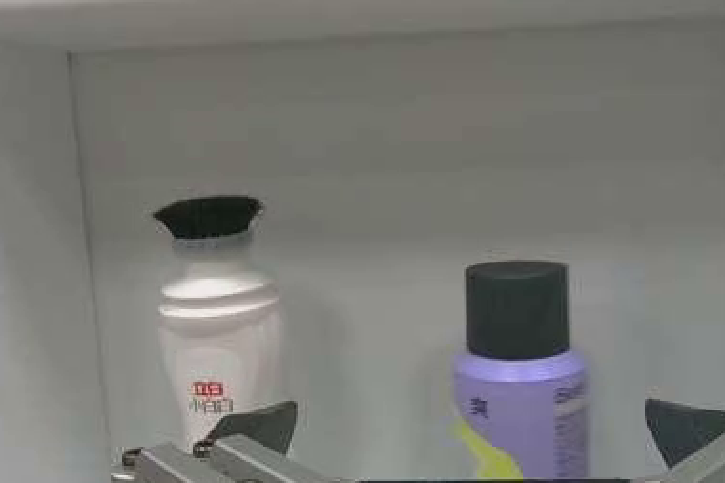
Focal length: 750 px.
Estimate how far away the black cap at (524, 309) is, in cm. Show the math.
True size ~ 3.1 cm
Endpoints: (468, 311), (567, 308)
Size in the image = sqrt((567 - 468)**2 + (311 - 308)**2) = 99 px
Distance = focal length * true size / size in the image = 750 * 3.1 / 99 = 23.5 cm
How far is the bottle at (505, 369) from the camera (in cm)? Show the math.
True size ~ 4.1 cm
Endpoints: (455, 369), (584, 369)
Size in the image = 584 - 455 = 129 px
Distance = focal length * true size / size in the image = 750 * 4.1 / 129 = 23.8 cm
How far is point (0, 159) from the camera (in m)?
0.255
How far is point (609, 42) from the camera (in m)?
0.289
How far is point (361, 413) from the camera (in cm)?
31.0
